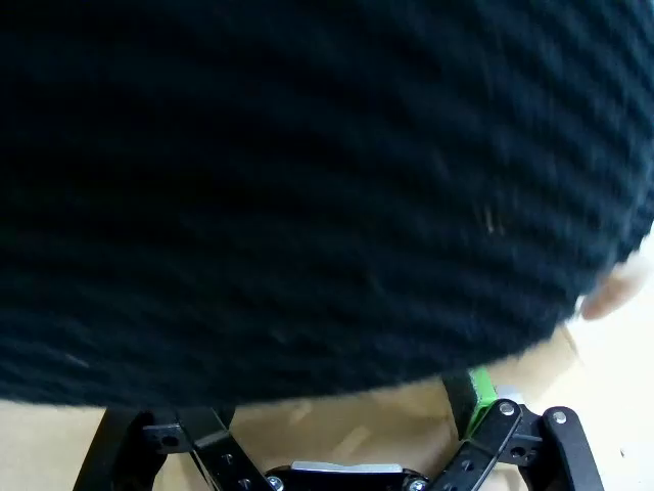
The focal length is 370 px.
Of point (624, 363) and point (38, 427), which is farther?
point (624, 363)

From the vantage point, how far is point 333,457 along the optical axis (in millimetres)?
212

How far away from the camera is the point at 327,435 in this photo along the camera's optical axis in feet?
0.732

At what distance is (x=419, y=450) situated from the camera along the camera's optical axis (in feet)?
0.703

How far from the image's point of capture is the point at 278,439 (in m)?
0.220

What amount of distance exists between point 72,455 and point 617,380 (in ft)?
1.437

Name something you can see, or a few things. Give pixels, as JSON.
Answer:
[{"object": "black sleeve", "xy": [308, 184]}]

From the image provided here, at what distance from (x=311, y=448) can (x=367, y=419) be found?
4.3 centimetres

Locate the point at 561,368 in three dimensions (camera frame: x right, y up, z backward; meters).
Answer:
(0.194, -0.097, -0.254)

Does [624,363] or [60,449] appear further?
[624,363]

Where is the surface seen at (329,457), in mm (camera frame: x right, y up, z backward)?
(1, -132, -212)

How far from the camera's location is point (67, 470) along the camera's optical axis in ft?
0.589

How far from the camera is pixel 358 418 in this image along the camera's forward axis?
0.232 metres

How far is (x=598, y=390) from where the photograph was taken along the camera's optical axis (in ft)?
0.768

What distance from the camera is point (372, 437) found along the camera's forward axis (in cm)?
22.2

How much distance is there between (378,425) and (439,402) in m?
0.047

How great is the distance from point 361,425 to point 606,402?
0.207 m
